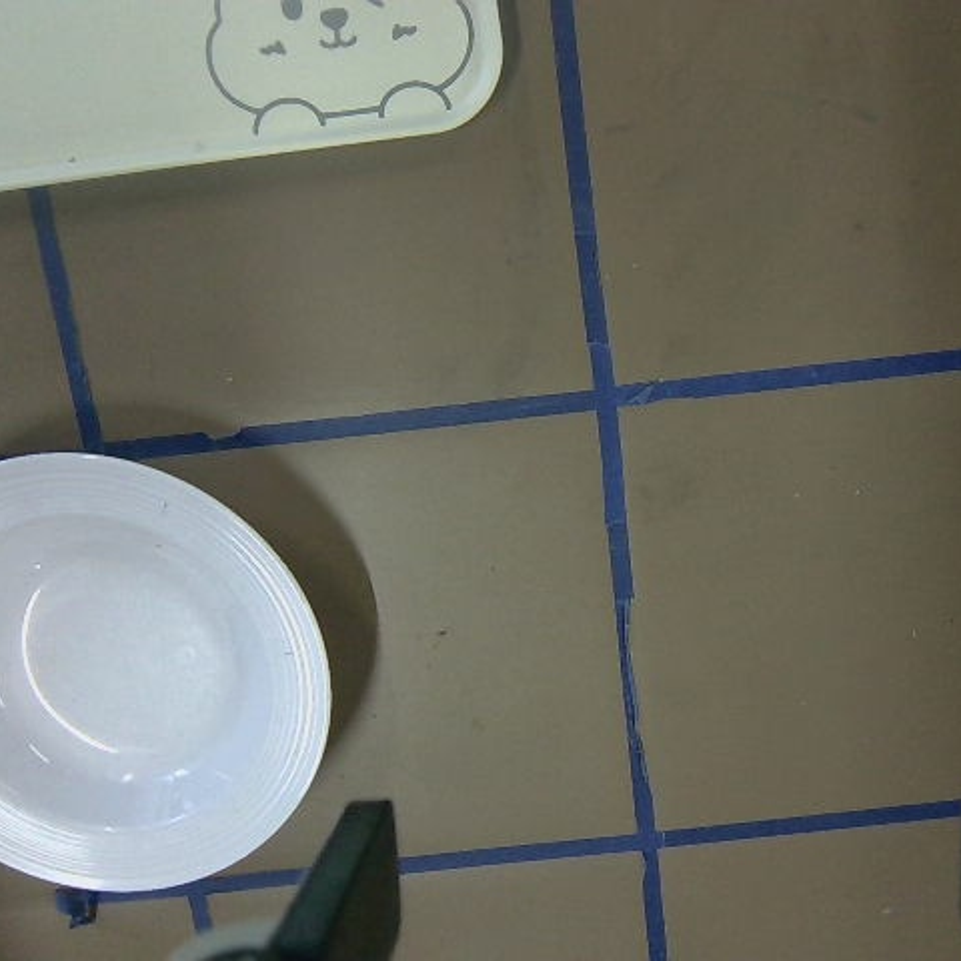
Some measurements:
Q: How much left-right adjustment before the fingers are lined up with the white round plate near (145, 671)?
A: 24.5 centimeters to the left
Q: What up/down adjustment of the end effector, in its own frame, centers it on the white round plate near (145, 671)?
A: 6.6 centimeters down
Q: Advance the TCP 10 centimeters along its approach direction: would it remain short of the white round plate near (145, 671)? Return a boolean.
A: True
